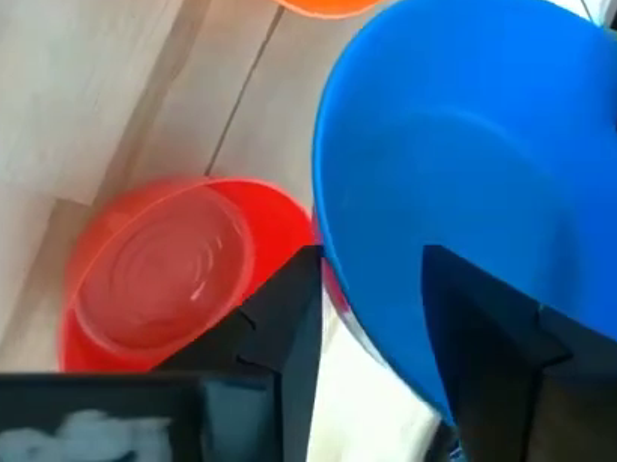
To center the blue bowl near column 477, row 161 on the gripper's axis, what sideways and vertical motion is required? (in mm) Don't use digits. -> right: thirty-six millimetres; up: eight millimetres
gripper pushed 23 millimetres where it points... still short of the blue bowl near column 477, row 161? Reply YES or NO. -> YES
